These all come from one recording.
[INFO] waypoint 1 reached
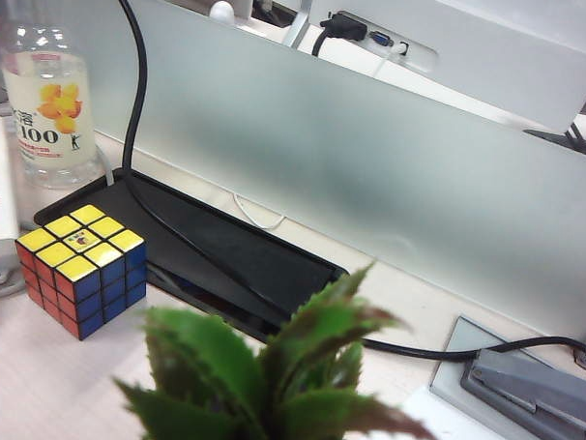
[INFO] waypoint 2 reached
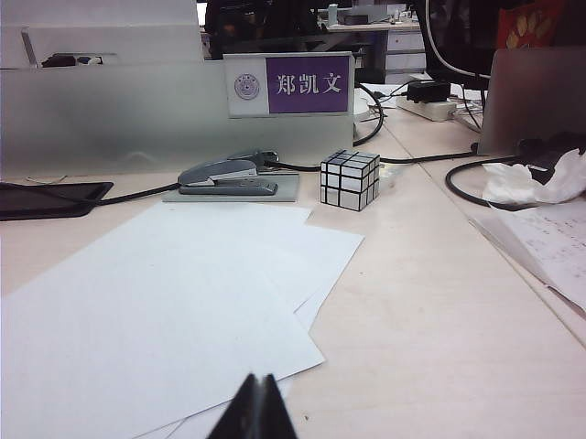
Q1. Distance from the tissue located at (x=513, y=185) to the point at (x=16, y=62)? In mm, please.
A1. 853 mm

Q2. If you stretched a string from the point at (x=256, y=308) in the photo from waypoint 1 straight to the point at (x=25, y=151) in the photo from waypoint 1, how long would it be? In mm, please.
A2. 252 mm

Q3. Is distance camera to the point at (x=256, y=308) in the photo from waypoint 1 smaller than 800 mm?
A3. Yep

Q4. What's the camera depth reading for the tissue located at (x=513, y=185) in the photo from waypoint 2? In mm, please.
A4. 531 mm

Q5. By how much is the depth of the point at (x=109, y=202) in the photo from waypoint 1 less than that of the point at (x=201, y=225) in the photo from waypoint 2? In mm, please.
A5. 82 mm

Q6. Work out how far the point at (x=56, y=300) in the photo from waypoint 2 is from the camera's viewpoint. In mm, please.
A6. 381 mm

